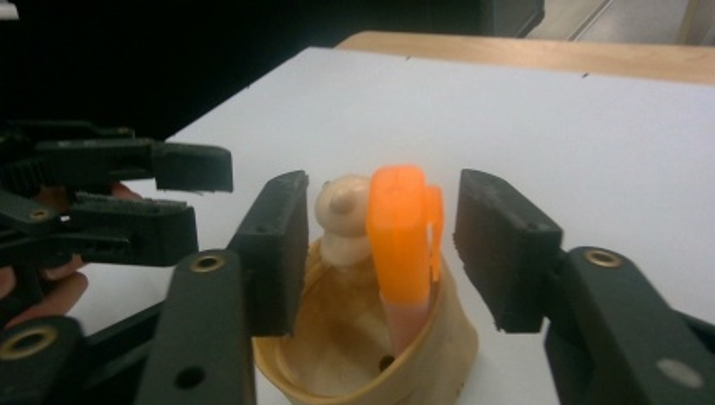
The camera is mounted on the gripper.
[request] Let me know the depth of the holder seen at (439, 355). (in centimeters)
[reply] 12.9
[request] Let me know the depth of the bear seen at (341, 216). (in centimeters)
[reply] 13.6
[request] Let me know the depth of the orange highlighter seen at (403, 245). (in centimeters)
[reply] 9.4
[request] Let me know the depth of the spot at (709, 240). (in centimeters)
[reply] 18.8
